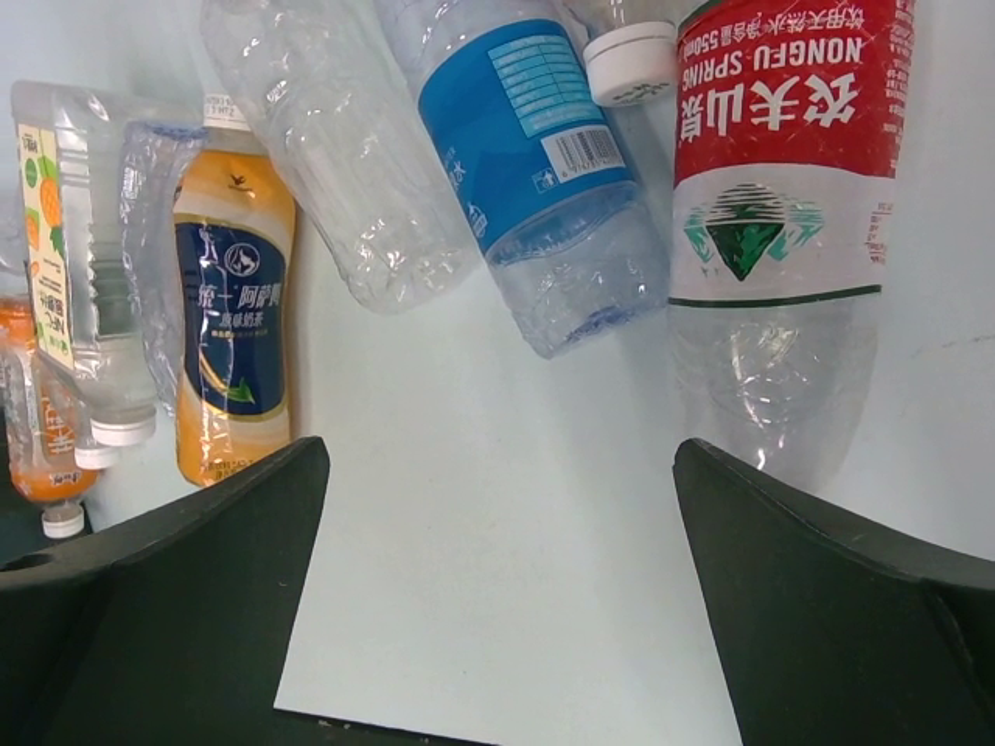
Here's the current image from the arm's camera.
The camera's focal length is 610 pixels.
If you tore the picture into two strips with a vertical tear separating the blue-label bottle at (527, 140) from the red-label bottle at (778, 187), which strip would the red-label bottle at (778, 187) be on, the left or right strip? right
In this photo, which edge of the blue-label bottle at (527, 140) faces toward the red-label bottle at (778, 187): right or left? right
